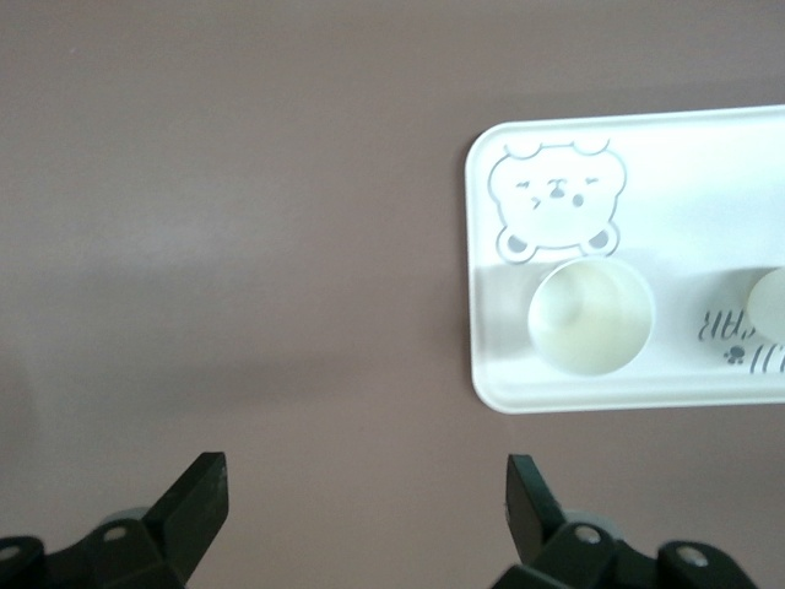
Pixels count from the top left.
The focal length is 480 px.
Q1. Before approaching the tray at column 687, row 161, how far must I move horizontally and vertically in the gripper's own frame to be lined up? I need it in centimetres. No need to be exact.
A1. right: 23 centimetres; up: 15 centimetres

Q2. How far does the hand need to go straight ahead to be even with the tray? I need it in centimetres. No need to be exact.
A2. 20 centimetres

